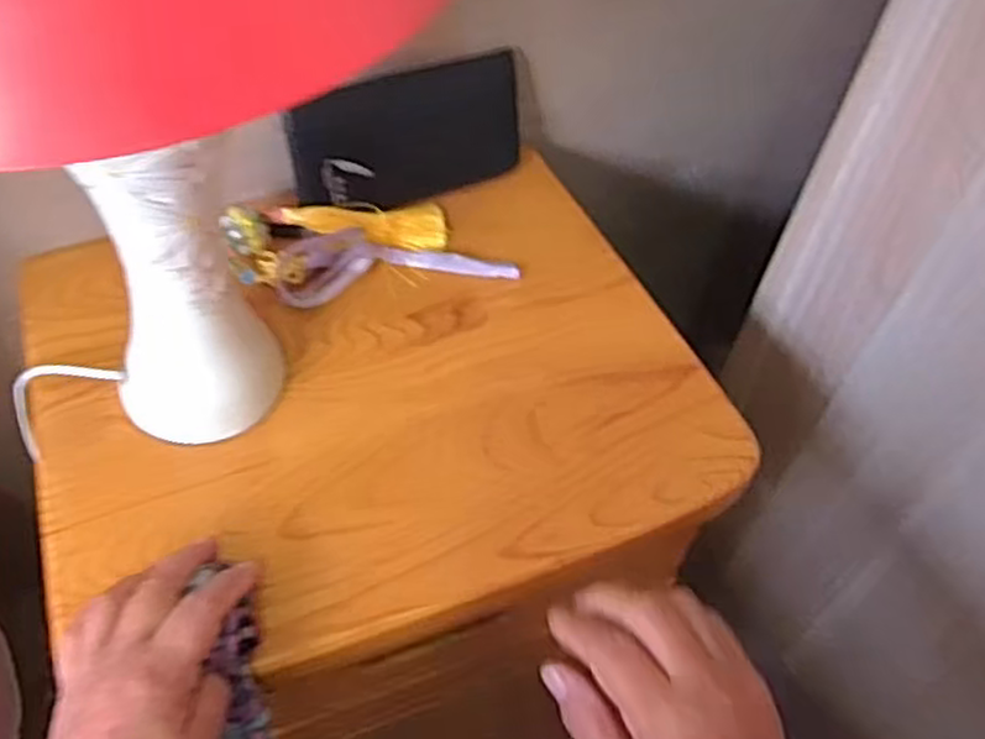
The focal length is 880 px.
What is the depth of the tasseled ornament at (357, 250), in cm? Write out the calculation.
Edges: (237, 271), (519, 267)
True span ≈ 20.1 cm
Span in pixels = √((519 - 237)² + (271 - 267)²) = 282 px
Distance = focal length × true span / span in pixels = 880 × 20.1 / 282 = 62.7 cm
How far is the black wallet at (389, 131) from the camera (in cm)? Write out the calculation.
Edges: (290, 162), (521, 113)
True span ≈ 17.7 cm
Span in pixels = √((521 - 290)² + (162 - 113)²) = 236 px
Distance = focal length × true span / span in pixels = 880 × 17.7 / 236 = 66.0 cm
